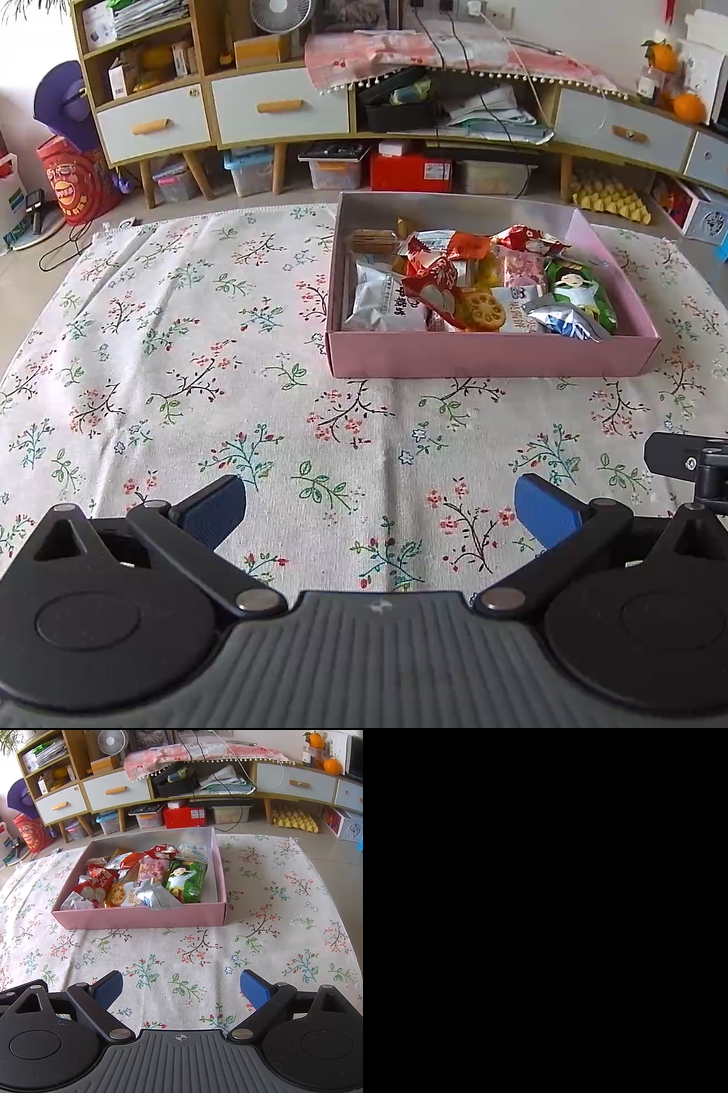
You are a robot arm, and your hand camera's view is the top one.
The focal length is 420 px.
Distance from camera: which is greater, the white packet at (x=383, y=302) or the surface at (x=387, y=128)? surface at (x=387, y=128)
How far does the floral cloth at (x=187, y=362) lie from the point of view of this shot in m? Digits only. 0.306
Find which of the shallow pink box at (x=489, y=353) and the surface at (x=118, y=336) lies farther from the camera. surface at (x=118, y=336)
